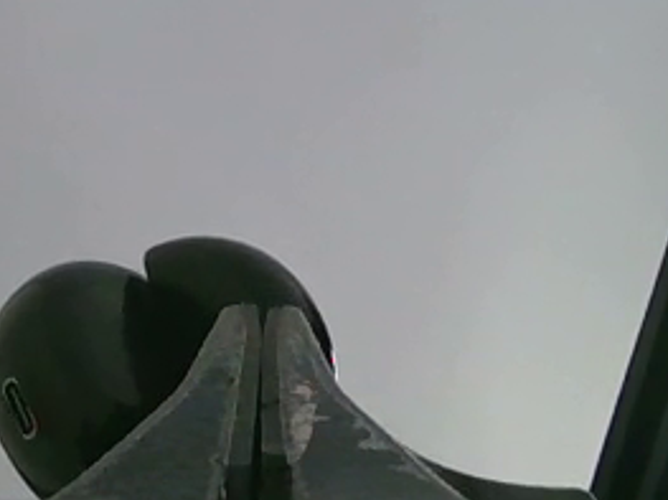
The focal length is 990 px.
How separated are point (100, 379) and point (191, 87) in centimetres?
67.1

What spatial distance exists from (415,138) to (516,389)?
29.7cm

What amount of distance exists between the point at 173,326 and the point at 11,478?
74.9cm

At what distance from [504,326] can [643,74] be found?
282mm

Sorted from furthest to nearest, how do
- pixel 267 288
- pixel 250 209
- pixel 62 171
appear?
pixel 250 209, pixel 62 171, pixel 267 288

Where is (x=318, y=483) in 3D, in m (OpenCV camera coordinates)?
(-0.001, 0.019, 0.083)

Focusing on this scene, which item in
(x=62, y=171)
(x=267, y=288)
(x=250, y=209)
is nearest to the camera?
(x=267, y=288)

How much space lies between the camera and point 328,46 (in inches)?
33.01

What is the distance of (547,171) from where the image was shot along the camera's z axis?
96.8cm

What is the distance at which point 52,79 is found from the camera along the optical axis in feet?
2.476

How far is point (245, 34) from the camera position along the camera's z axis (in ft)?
2.646

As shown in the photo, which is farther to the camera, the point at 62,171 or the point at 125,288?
the point at 62,171

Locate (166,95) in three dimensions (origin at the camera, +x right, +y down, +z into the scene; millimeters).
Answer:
(-137, -126, 796)

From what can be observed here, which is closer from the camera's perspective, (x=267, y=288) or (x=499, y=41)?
(x=267, y=288)

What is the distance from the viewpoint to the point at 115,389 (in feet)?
0.505

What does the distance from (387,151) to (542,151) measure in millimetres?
165

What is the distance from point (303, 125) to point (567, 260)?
0.324 metres

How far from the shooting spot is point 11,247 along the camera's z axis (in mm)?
782

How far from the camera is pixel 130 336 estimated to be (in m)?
0.158

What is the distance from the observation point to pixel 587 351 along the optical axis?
1051 mm

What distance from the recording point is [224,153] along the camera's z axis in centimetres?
83.1

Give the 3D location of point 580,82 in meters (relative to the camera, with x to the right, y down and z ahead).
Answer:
(0.234, -0.161, 0.952)
